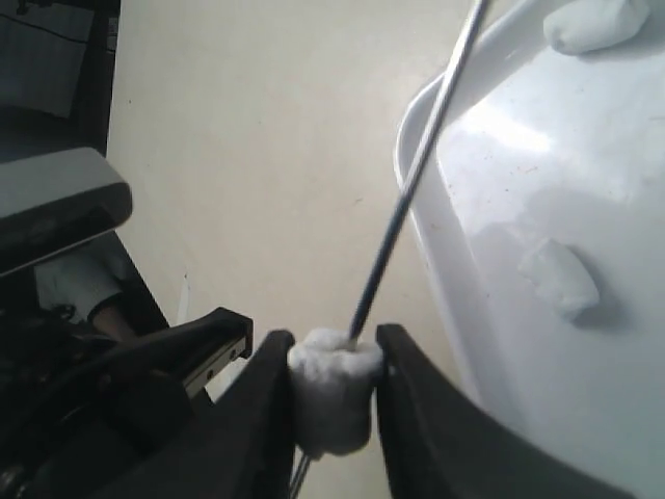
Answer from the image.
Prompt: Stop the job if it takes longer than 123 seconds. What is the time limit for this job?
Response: 123 seconds.

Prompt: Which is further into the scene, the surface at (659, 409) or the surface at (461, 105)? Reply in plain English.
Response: In this photo, of the surface at (659, 409) and the surface at (461, 105), the more distant one is the surface at (461, 105).

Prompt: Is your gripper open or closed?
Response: Closed around a soft white piece.

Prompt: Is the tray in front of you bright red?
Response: No, it's white.

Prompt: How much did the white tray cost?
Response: I can't tell from the photo.

